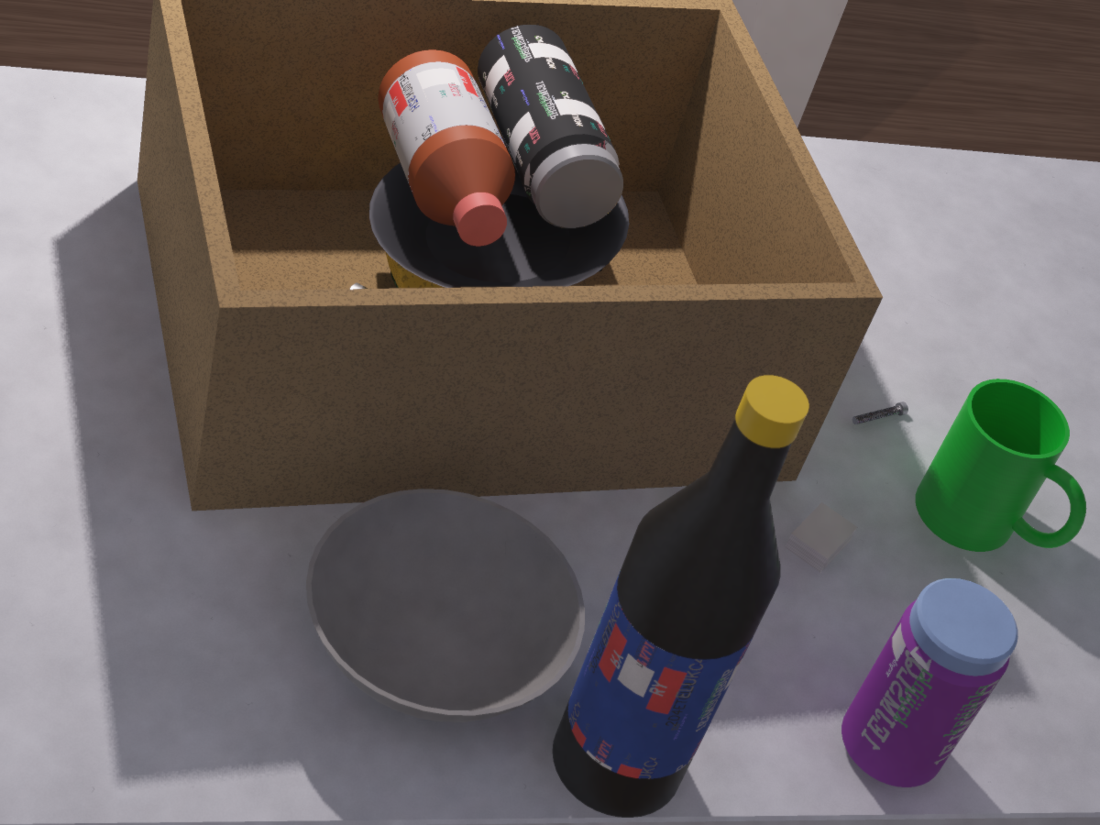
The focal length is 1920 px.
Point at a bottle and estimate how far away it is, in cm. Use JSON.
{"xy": [680, 618], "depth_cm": 93.9}
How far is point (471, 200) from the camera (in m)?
1.14
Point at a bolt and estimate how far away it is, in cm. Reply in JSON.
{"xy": [882, 413], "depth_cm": 133.1}
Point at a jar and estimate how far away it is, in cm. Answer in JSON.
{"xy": [550, 126], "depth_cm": 118.3}
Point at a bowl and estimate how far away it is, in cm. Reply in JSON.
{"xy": [445, 604], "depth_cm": 113.4}
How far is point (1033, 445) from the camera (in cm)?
126.5
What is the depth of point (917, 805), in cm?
111.6
